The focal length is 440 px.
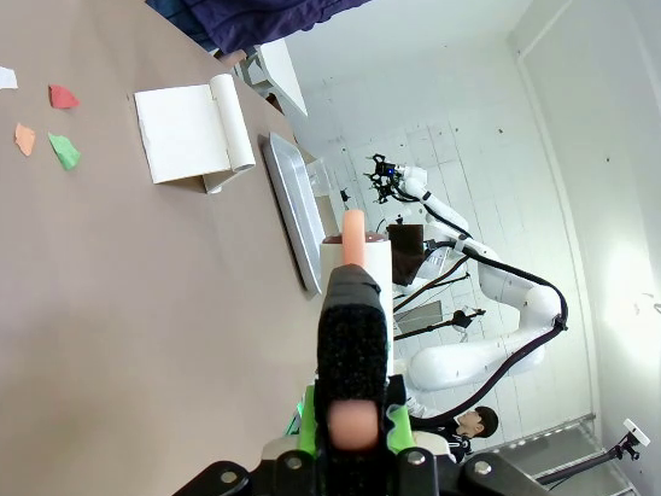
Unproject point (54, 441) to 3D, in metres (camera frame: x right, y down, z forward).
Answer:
(-0.174, 0.121, 0.219)

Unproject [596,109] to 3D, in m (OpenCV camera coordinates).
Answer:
(2.280, -1.207, 3.146)

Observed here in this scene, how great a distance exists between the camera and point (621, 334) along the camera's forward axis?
3.461 metres

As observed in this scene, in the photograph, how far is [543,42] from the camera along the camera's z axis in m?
3.537

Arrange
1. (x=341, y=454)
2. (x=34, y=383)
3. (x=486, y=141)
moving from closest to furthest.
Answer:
(x=341, y=454) < (x=34, y=383) < (x=486, y=141)

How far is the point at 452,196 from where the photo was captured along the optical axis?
4072mm

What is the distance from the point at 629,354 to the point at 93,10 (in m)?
4.486

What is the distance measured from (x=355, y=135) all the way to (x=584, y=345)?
318.5cm

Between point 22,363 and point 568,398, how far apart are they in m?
4.884

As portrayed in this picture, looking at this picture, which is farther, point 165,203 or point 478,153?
point 478,153

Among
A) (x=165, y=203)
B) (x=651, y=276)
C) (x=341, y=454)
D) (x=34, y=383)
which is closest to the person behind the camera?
(x=341, y=454)

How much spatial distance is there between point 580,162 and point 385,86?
2.009 metres

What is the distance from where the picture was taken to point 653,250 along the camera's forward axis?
2878 mm

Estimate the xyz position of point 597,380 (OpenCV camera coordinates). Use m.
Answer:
(2.886, 1.378, 3.941)

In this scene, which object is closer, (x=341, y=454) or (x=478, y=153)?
(x=341, y=454)

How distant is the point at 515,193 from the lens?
4.032 meters

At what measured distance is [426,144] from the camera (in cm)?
407.2

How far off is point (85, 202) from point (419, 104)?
4.117 meters

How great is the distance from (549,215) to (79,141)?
4404mm

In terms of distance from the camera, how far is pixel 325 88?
4.088 m

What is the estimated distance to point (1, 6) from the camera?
0.797 ft

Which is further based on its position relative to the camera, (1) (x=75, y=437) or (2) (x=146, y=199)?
(2) (x=146, y=199)

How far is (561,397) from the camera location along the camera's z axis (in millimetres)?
3984
